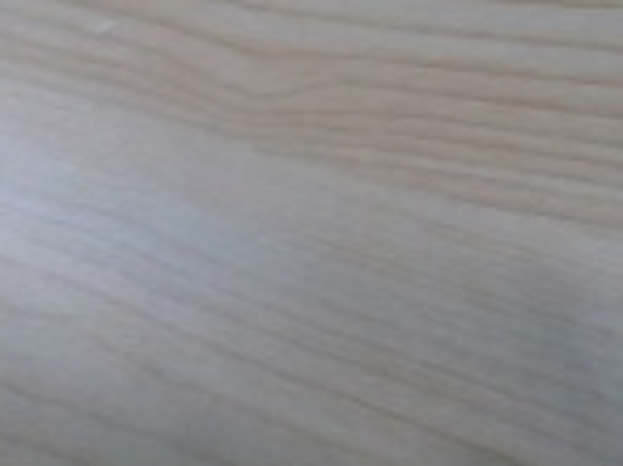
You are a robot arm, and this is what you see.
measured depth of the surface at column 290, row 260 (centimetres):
14
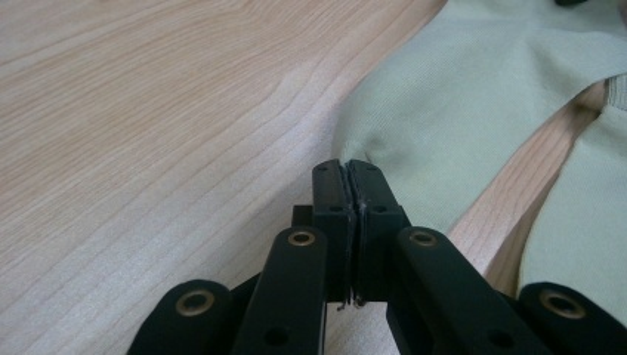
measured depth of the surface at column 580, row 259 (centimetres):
13
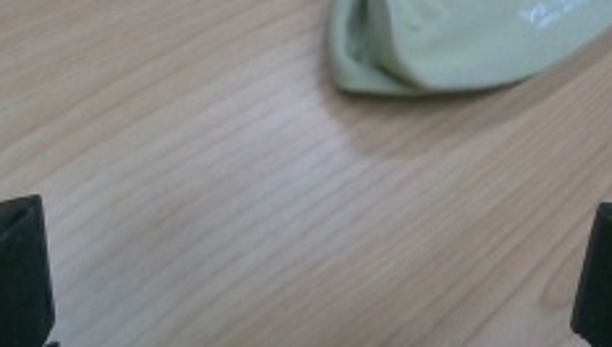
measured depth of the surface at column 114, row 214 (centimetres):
15
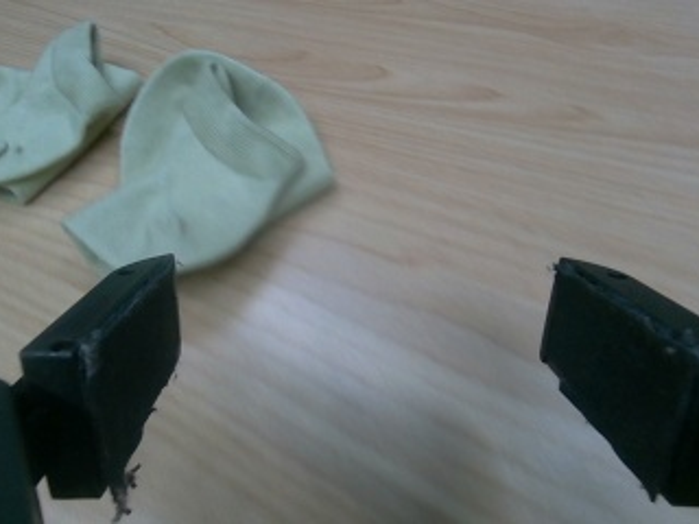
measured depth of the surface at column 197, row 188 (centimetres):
16
